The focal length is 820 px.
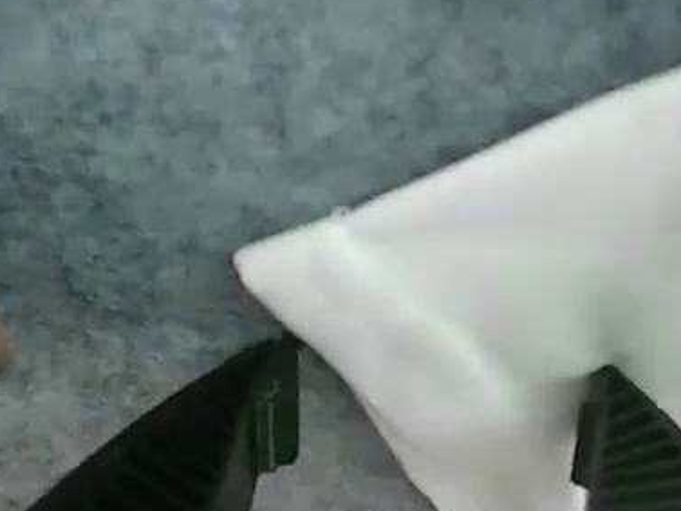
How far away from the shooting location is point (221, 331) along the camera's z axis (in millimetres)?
133

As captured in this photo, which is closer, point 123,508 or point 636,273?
point 123,508

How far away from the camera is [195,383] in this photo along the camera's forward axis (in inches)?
4.59

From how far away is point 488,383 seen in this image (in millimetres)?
132

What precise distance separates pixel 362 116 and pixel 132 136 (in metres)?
0.03

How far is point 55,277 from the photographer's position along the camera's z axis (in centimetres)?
12.8

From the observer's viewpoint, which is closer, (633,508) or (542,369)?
(633,508)

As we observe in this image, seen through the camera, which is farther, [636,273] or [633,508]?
[636,273]

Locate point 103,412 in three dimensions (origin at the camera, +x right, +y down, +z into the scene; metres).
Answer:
(-0.043, 0.028, 0.149)

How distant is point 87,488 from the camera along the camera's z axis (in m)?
0.10

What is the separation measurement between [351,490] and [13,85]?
97 millimetres

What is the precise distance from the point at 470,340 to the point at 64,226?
0.06m

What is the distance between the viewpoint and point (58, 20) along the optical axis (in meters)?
0.10

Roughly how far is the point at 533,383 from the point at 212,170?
2.43 inches

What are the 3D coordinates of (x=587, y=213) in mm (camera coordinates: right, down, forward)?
(33, -6, 111)

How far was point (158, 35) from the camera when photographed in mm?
98

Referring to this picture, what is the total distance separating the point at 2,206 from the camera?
119mm

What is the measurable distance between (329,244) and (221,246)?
1.7 cm

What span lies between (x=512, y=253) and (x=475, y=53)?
3.3cm

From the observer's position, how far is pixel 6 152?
0.11 metres

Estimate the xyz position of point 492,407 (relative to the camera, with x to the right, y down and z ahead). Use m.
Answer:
(0.025, 0.025, 0.135)
